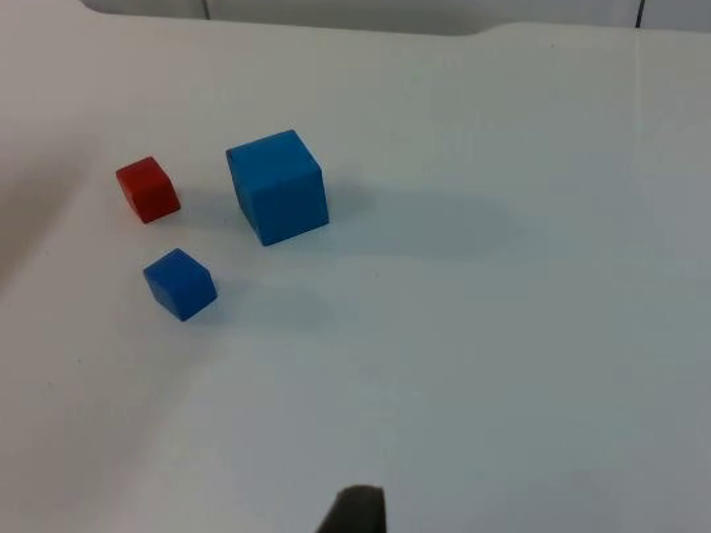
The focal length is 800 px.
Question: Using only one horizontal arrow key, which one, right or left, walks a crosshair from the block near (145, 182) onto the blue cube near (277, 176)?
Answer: Right.

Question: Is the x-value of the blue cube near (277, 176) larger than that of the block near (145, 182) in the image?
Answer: Yes.

